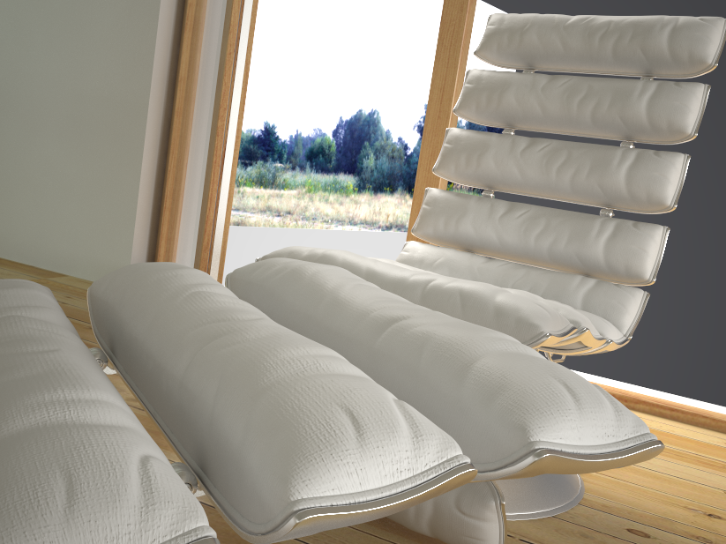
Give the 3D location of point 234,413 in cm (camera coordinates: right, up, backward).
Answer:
(-8, -9, -50)

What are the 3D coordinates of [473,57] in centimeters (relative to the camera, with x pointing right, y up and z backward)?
(32, 63, -228)

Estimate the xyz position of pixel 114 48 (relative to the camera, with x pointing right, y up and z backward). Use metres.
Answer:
(-0.85, 0.76, -2.64)

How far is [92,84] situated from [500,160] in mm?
1610

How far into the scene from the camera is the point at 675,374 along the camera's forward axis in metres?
2.11

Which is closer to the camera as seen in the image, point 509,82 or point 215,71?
point 509,82

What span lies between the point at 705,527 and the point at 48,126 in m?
2.42

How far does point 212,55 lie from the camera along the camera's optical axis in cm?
209

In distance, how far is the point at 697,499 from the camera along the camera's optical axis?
1.55 metres

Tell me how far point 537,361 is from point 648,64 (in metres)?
1.33

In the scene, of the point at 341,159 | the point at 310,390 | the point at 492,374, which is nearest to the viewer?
the point at 310,390

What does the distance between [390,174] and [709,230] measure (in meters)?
22.4

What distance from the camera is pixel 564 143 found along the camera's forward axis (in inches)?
67.3

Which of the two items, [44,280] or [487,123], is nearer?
[487,123]

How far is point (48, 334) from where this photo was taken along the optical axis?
23.9 inches

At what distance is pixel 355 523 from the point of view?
0.44m

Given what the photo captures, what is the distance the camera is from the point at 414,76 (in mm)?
24164

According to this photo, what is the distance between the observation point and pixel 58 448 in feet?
1.35

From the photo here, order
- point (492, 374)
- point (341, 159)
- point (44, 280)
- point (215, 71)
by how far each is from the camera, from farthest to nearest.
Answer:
point (341, 159) → point (44, 280) → point (215, 71) → point (492, 374)

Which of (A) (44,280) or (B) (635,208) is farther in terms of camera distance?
(A) (44,280)

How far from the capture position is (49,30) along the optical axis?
9.04 ft

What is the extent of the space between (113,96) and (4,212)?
26.1 inches

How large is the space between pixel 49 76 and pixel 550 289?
2052 millimetres
